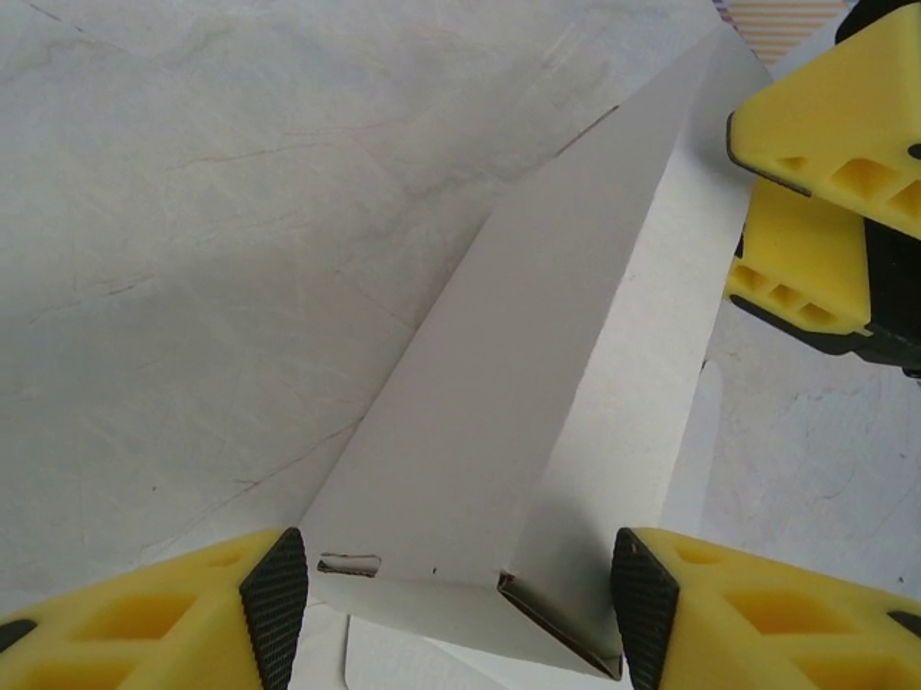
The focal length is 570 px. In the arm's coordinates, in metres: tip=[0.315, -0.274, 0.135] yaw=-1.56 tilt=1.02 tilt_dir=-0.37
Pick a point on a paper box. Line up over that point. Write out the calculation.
Paper box: at (520, 437)
Spot straight below the gripper: (437, 563)
Error right in the image ~ 0.016 m
Error up in the image ~ 0.024 m
Image right, in the arm's axes = (cos(yaw), sin(yaw)) = (cos(-1.56), sin(-1.56)) = (0.011, -1.000)
Image up, in the arm's axes = (-sin(yaw), cos(yaw)) = (1.000, 0.011)
Move = error right * image right + error up * image up = 0.016 * (0.011, -1.000) + 0.024 * (1.000, 0.011) = (0.024, -0.016) m
Target = tip + move = (0.315, -0.274) + (0.024, -0.016) = (0.339, -0.290) m
Length of the move = sqrt(0.024**2 + (-0.016)**2) = 0.029 m
Lined up before moving (within 0.02 m)? 0.029 >= 0.02, so no
